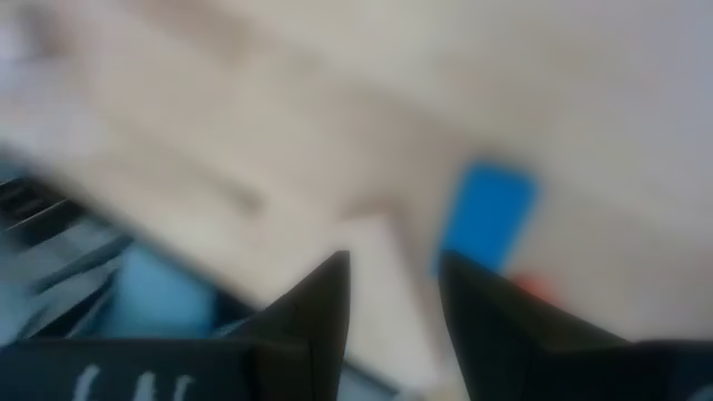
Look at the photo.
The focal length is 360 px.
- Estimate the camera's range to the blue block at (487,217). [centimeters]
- 15.8 cm.
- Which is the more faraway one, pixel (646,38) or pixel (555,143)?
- Pixel (555,143).
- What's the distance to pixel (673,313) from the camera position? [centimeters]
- 16.3 cm.
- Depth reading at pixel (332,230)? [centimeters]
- 21.3 cm.
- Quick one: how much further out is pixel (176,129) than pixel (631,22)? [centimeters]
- 10.0 cm.
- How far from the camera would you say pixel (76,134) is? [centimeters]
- 26.0 cm.
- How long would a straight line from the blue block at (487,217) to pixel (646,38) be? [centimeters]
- 8.4 cm.
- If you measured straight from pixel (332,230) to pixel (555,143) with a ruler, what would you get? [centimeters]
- 12.3 cm.
